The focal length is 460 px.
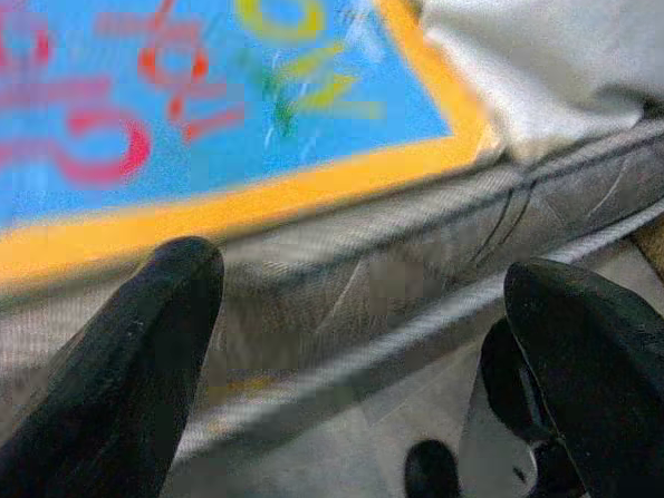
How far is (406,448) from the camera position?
0.59m

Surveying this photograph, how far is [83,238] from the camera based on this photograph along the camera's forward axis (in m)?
0.11

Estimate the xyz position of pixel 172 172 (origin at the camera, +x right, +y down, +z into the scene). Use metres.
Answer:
(-0.042, -0.020, 0.120)

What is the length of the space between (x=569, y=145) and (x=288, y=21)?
105mm

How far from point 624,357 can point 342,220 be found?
3.15 inches

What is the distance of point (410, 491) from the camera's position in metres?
0.57

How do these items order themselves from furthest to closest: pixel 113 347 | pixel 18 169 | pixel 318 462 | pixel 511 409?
1. pixel 318 462
2. pixel 511 409
3. pixel 18 169
4. pixel 113 347

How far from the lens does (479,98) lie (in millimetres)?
157

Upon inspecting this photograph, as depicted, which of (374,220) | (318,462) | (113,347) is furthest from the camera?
(318,462)

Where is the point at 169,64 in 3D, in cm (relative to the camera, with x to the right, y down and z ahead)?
(-4.8, -5.5, 13.4)

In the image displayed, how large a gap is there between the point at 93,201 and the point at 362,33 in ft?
0.35

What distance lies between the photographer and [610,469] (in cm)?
7.0

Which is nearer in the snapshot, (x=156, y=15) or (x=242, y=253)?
(x=242, y=253)

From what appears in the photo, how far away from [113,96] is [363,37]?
0.09m

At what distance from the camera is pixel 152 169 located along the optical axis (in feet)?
0.39

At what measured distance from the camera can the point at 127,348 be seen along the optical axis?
6.3 centimetres

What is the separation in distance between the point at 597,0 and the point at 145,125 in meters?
0.14

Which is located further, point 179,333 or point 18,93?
point 18,93

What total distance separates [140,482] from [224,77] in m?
0.11

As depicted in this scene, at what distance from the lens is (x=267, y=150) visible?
0.13 metres

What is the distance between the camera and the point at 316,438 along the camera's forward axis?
1.868 ft

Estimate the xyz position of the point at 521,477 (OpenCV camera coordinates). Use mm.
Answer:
(143, 172, 342)

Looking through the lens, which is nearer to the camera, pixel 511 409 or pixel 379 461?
pixel 511 409
